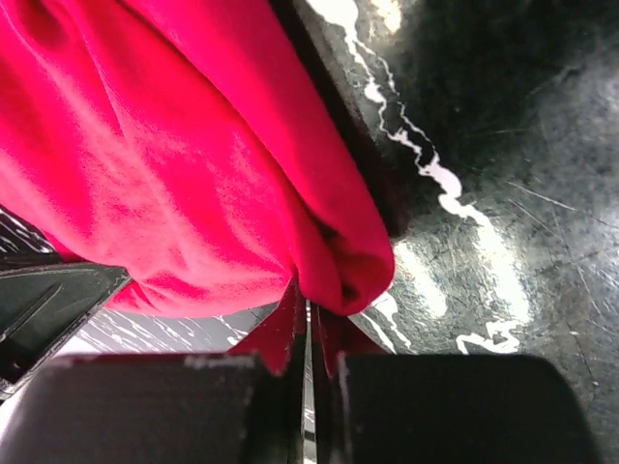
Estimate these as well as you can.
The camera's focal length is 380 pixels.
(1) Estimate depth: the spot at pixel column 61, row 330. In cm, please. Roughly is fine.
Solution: Approx. 20 cm
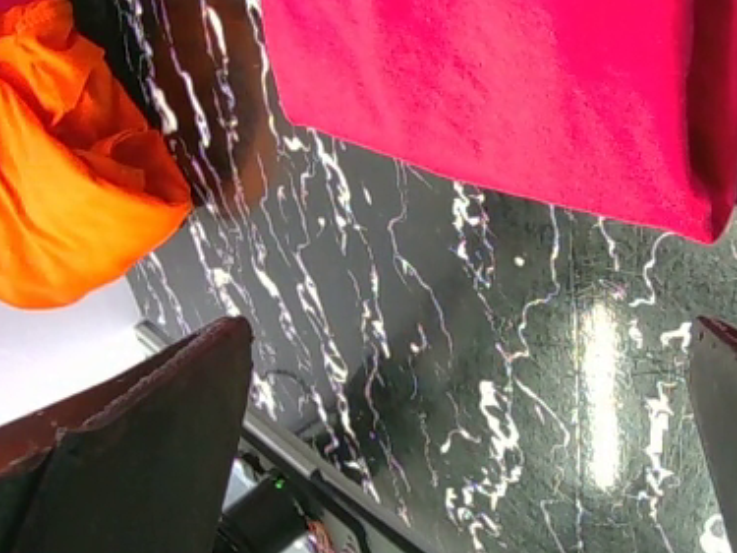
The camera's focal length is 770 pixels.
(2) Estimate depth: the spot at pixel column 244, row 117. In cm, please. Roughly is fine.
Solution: Approx. 46 cm
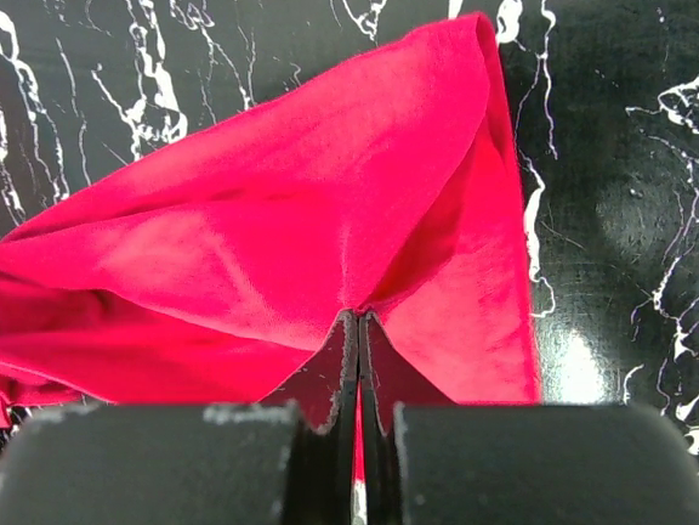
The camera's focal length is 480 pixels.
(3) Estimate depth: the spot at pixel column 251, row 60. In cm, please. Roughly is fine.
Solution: Approx. 28 cm
